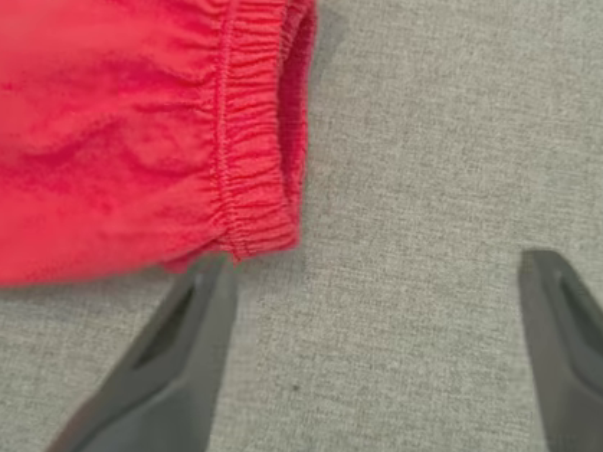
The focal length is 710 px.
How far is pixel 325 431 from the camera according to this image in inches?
8.49

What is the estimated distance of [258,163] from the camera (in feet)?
0.633

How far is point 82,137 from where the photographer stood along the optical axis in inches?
8.07

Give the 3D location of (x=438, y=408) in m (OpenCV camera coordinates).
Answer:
(0.042, 0.056, 0.215)

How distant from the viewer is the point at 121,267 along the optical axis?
20.2 cm

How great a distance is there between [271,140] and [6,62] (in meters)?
0.082

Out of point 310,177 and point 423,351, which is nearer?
point 423,351

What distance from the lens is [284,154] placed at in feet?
0.705

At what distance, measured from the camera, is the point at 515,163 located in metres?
0.239

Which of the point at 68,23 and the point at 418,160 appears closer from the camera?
the point at 68,23

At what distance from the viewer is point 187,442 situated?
0.087m

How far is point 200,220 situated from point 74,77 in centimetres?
5.7

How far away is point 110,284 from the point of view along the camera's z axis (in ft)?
0.764

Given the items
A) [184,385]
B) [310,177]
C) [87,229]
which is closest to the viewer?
[184,385]

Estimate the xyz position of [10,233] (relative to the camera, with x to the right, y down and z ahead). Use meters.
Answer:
(-0.084, 0.002, 0.211)

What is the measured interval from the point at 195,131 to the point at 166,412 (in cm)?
12.7

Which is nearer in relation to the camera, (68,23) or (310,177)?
(68,23)

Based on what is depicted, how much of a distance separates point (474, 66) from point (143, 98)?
12.0cm

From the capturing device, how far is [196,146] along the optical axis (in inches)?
7.84

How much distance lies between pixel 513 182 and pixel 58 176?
145mm

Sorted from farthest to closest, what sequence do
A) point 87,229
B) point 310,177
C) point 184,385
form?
point 310,177
point 87,229
point 184,385

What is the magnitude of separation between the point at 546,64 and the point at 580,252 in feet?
0.237

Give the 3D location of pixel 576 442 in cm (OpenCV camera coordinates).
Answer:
(3.2, 2.5, 8.2)
